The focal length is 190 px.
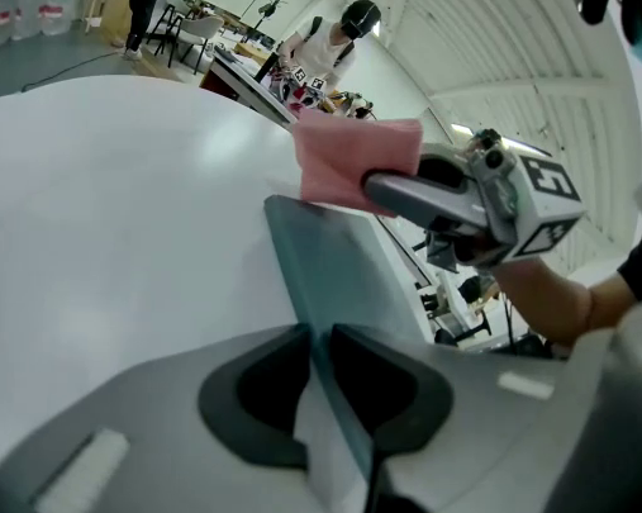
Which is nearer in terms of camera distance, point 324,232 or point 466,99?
point 324,232

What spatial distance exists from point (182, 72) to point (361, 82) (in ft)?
15.17

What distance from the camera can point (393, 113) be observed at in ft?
14.08

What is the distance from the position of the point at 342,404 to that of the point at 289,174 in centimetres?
20.7

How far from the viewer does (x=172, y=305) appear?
75 millimetres

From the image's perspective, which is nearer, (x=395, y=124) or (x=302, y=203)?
(x=395, y=124)

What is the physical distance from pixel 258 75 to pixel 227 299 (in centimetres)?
113.2

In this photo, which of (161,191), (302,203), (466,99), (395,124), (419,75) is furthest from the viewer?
(419,75)

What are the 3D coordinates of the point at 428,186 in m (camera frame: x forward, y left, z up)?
(0.132, -0.085, 0.053)

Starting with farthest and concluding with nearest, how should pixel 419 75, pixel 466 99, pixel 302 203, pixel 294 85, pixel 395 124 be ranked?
pixel 419 75 > pixel 466 99 > pixel 294 85 > pixel 302 203 > pixel 395 124

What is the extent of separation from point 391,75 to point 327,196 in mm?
6302

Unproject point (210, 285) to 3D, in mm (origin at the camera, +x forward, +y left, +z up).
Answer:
(92, 57, -16)

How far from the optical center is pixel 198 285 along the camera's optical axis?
8.8cm

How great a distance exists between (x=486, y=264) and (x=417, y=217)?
90 millimetres

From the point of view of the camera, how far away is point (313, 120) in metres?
0.11

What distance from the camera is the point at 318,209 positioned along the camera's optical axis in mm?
177

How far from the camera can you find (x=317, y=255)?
0.14 meters

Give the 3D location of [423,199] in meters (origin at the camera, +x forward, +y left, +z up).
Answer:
(0.129, -0.078, 0.041)

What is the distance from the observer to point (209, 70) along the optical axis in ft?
2.18

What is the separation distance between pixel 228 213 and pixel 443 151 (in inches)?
7.86

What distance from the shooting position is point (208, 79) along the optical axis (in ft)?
2.34

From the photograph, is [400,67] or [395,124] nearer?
[395,124]

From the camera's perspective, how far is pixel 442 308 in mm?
1581
